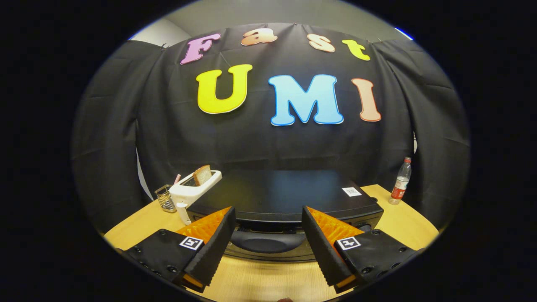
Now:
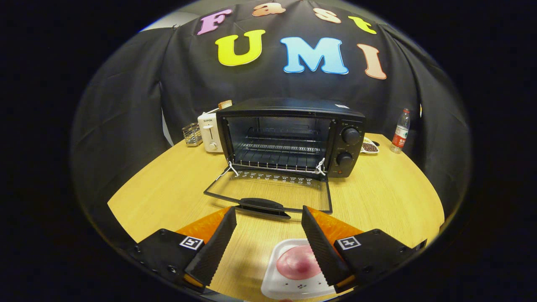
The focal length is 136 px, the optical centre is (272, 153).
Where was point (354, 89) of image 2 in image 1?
[349, 140]
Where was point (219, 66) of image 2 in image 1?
[198, 112]
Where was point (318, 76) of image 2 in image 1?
[310, 129]
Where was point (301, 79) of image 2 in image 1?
[291, 133]
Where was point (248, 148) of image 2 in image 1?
hidden
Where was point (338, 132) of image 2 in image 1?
hidden
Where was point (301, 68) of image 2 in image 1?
[291, 119]
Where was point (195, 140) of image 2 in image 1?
[171, 206]
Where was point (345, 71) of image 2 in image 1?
[340, 119]
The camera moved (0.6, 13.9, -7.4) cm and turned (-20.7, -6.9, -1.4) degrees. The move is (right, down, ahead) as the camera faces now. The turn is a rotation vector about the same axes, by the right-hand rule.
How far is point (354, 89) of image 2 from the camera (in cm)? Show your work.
Match in image 1: (349, 140)
Lens distortion: too large to triangulate
Depth by eye ≈ 54.3 cm
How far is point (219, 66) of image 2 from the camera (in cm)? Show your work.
Match in image 1: (198, 112)
Lens distortion: too large to triangulate
Depth by eye ≈ 56.8 cm
